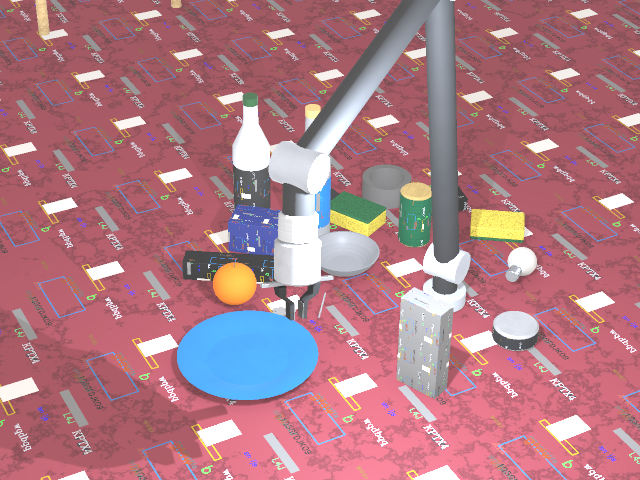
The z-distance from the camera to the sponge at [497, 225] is 278 centimetres.
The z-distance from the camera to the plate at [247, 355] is 246 centimetres.
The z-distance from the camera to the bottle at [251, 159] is 270 centimetres.
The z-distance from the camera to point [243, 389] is 237 centimetres.
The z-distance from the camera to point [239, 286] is 255 centimetres.
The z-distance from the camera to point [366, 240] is 273 centimetres.
